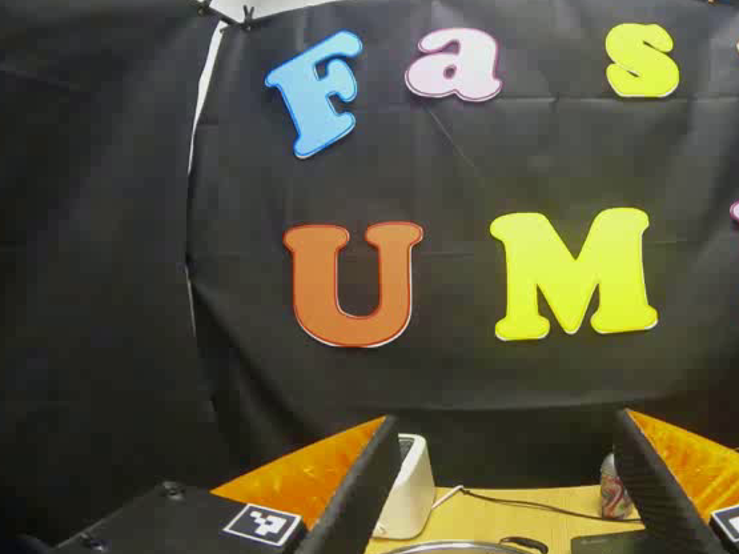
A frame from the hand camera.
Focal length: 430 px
What's the depth to pixel <711, 29>? (in cm) Digits only.
=> 66.0
What distance is pixel <302, 433> from the camera at? (in cm) Digits only.
=> 91.0
What distance separates pixel <302, 433> from pixel <336, 7>? (in cm) Digits only.
=> 122.1
If I drew a straight line from pixel <703, 17> to pixel <245, 263>, how long would it be? (in cm) Digits only.
=> 138.3
How far does pixel <245, 263> lie from the point of view of this shot? (in cm) Digits only.
=> 96.0
does pixel <177, 292> exceed 50 cm in distance from the camera
Return a boolean.
=> true
Give me the range from the camera to pixel <703, 17>. (in cm) Digits only.
=> 66.4
